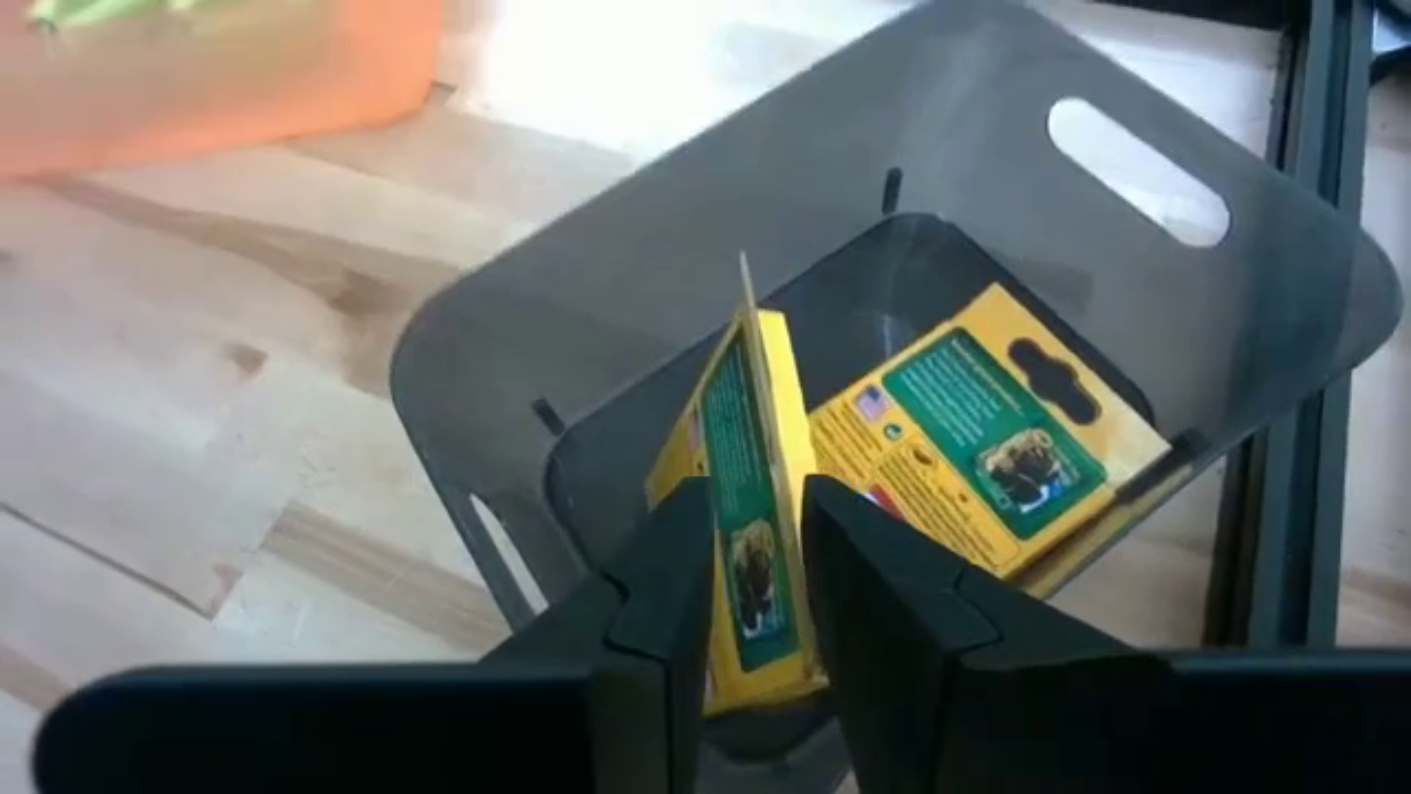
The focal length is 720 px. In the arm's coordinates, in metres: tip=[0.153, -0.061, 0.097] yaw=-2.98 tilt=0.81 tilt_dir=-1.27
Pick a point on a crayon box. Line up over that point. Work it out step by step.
Crayon box: at (752, 512)
Spot straight below the gripper: (772, 519)
Offset right in the picture: about -0.004 m
Offset up in the picture: about 0.004 m
Picture right, in the arm's axes = (cos(yaw), sin(yaw)) = (cos(-2.98), sin(-2.98)) = (-0.987, -0.161)
Picture up, in the arm's axes = (-sin(yaw), cos(yaw)) = (0.161, -0.987)
Move = offset right * picture right + offset up * picture up = -0.004 * (-0.987, -0.161) + 0.004 * (0.161, -0.987) = (0.005, -0.003) m
New position = tip + move = (0.153, -0.061) + (0.005, -0.003) = (0.158, -0.064) m
Length of the move = sqrt(0.005^2 + (-0.003)^2) = 0.006 m
Lined up before moving (within 0.02 m)? 0.006 < 0.02, so yes
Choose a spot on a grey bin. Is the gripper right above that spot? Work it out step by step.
Grey bin: at (640, 362)
Spot straight below the gripper: (772, 519)
Offset right in the picture: about -0.047 m
Offset up in the picture: about 0.082 m
Picture right, in the arm's axes = (cos(yaw), sin(yaw)) = (cos(-2.98), sin(-2.98)) = (-0.987, -0.161)
Picture up, in the arm's axes = (-sin(yaw), cos(yaw)) = (0.161, -0.987)
Move = offset right * picture right + offset up * picture up = -0.047 * (-0.987, -0.161) + 0.082 * (0.161, -0.987) = (0.060, -0.073) m
New position = tip + move = (0.153, -0.061) + (0.060, -0.073) = (0.213, -0.134) m
Length of the move = sqrt(0.060^2 + (-0.073)^2) = 0.094 m
Lined up (within 0.02 m)? 0.094 >= 0.02, so no
